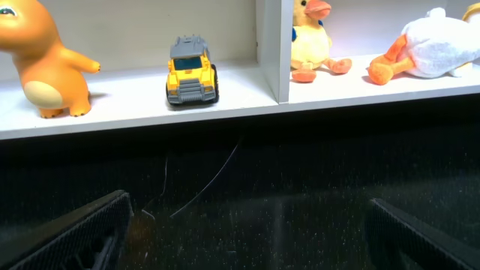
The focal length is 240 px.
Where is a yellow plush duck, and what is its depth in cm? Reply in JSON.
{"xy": [315, 40], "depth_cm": 34.6}
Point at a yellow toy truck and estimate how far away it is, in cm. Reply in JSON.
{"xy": [193, 71], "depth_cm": 28.1}
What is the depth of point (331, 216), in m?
0.268
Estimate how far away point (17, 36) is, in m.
0.235
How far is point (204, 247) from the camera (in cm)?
24.6
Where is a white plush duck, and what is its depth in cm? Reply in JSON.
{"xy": [427, 48], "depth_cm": 29.6}
